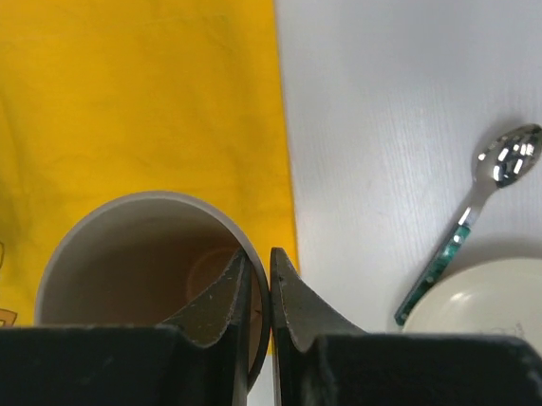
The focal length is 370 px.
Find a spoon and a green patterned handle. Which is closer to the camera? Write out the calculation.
Spoon: at (513, 155), depth ≈ 30.0 cm
Green patterned handle: at (456, 237), depth ≈ 33.3 cm
Compare the depths: 30.0 < 33.3
Closer to the camera: spoon
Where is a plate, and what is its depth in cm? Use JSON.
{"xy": [514, 297], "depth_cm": 34.7}
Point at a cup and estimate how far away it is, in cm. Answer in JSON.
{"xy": [145, 252], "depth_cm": 18.3}
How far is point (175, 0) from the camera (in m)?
0.316
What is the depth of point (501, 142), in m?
0.301
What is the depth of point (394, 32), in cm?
30.2
